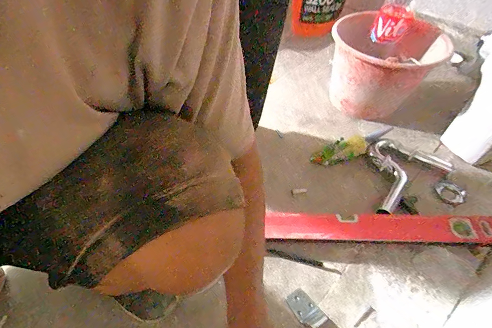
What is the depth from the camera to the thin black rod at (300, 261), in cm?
58.8
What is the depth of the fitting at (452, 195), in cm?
68.9
